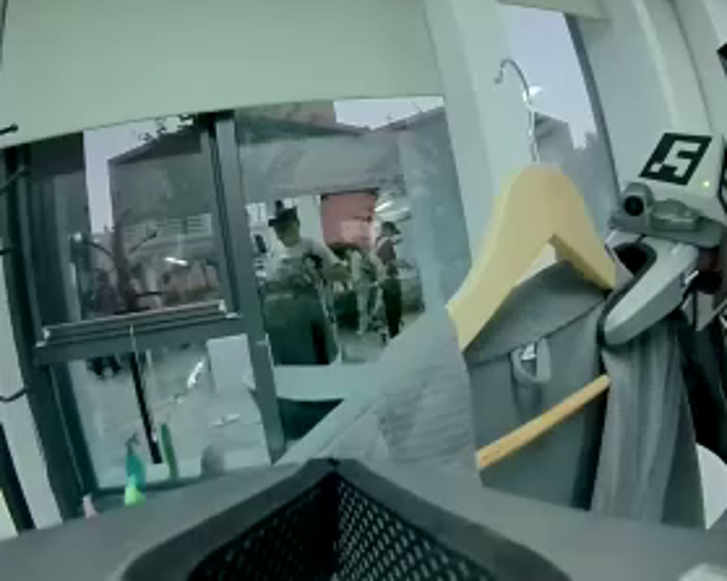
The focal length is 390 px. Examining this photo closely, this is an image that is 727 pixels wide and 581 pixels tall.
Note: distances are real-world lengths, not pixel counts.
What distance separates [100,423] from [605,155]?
255.5 centimetres

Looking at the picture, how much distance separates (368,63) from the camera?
123.4 centimetres

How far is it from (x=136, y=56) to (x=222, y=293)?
2.757 ft

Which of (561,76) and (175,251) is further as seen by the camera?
(561,76)

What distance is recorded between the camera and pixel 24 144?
1.02m

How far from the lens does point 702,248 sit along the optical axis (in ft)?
0.84

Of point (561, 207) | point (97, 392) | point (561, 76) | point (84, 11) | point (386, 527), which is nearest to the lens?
point (386, 527)

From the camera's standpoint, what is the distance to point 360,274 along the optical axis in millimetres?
1439

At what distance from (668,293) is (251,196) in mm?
1237

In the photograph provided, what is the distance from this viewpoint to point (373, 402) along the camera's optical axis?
156mm

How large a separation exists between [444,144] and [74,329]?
4.956 ft

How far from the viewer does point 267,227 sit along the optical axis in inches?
51.64

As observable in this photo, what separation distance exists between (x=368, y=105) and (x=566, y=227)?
134.5 centimetres

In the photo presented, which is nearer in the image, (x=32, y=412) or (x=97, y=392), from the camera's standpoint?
(x=32, y=412)

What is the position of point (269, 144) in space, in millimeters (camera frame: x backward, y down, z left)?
(-1298, -513, 325)

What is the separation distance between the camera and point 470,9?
3.847 feet

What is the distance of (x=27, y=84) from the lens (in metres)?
0.94

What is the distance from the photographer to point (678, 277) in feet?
0.83

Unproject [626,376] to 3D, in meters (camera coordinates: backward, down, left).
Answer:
(-0.271, 0.067, -0.201)

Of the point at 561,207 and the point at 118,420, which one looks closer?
the point at 561,207

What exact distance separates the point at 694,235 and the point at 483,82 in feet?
3.70

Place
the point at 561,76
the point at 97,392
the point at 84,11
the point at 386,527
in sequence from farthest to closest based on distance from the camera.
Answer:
the point at 561,76, the point at 97,392, the point at 84,11, the point at 386,527

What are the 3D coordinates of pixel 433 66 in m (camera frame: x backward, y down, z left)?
(-1.299, -0.809, -0.264)
